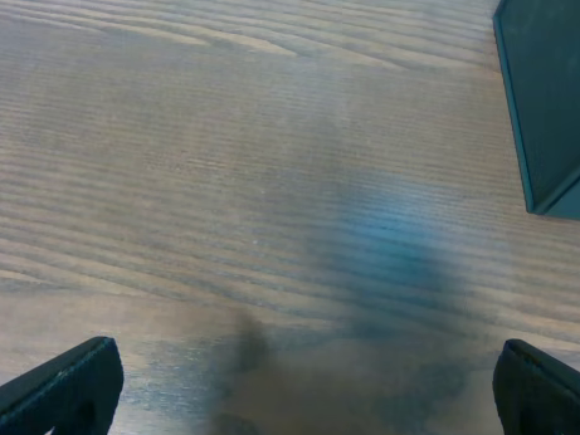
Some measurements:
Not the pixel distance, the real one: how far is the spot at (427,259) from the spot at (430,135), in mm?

85 millimeters

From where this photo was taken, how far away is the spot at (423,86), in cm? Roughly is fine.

27 centimeters

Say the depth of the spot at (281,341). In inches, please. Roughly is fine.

7 inches

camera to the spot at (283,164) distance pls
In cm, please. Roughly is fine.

23 centimeters

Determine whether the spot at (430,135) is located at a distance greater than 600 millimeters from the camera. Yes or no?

no

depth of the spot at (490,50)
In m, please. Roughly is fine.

0.29 meters

